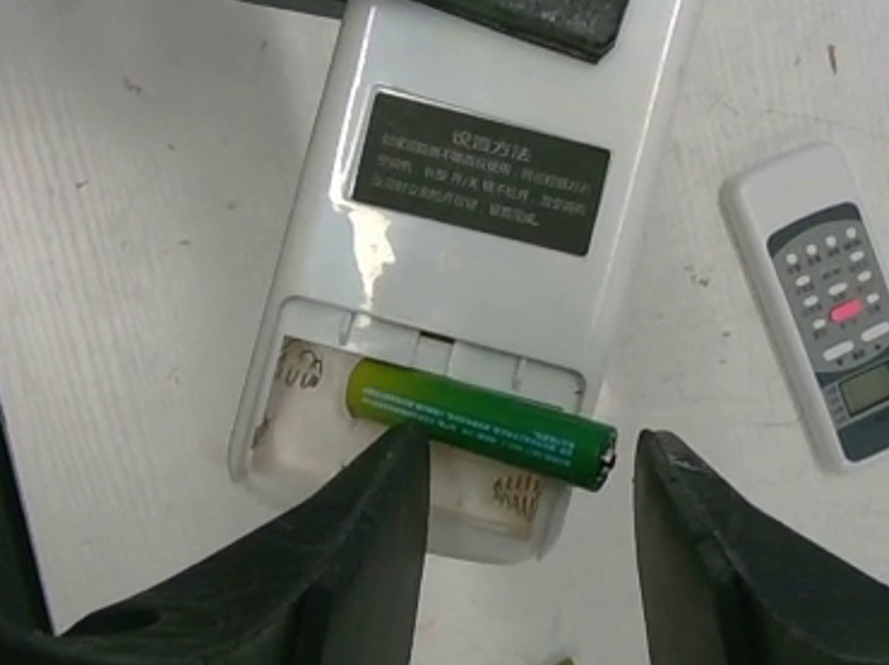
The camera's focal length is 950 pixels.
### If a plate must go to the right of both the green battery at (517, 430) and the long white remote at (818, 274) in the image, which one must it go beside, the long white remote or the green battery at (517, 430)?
the long white remote

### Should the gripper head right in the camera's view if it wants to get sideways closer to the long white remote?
yes

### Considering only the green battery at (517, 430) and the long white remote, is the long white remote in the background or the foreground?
the background

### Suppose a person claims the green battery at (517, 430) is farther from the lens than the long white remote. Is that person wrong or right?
wrong

